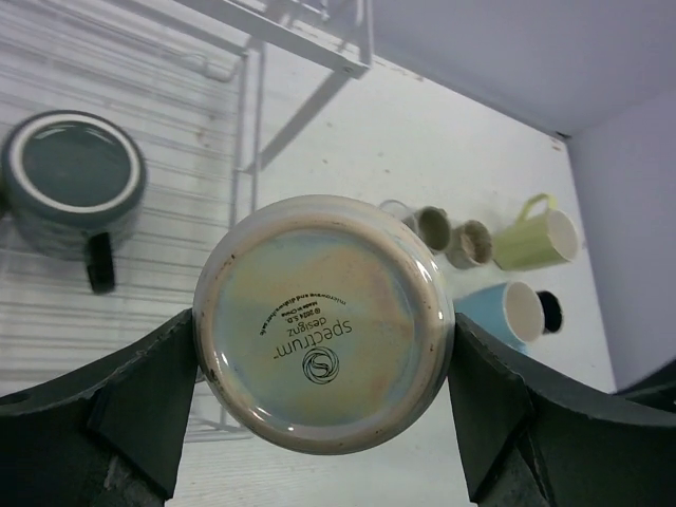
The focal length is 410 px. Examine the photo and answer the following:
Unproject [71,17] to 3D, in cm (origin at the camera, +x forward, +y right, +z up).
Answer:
(42.3, -28.4, 24.8)

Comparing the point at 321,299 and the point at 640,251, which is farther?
the point at 640,251

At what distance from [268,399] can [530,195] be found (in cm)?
79.5

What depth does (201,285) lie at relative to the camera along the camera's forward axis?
0.420ft

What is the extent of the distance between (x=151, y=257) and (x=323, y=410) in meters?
0.340

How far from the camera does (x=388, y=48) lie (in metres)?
0.689

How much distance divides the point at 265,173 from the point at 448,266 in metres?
0.306

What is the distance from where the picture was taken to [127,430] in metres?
0.089

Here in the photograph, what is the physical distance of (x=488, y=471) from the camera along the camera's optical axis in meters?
0.099

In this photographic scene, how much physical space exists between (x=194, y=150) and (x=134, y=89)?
8.7 centimetres

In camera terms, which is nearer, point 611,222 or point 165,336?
point 165,336

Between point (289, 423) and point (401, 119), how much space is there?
606mm

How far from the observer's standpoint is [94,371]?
0.295 ft

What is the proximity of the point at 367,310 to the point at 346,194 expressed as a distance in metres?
0.446

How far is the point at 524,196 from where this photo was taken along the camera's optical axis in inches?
31.08

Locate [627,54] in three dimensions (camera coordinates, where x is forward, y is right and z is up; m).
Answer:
(0.721, 0.502, 0.358)

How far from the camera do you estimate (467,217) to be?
2.235ft

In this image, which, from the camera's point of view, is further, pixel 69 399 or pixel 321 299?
pixel 321 299

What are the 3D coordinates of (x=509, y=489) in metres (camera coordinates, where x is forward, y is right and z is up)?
(0.091, 0.037, -0.052)

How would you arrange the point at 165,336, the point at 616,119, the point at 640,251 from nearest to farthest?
the point at 165,336
the point at 640,251
the point at 616,119

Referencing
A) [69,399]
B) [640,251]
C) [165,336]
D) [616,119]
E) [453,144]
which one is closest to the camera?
[69,399]

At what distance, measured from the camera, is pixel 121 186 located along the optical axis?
28.6cm

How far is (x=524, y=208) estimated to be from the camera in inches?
26.77
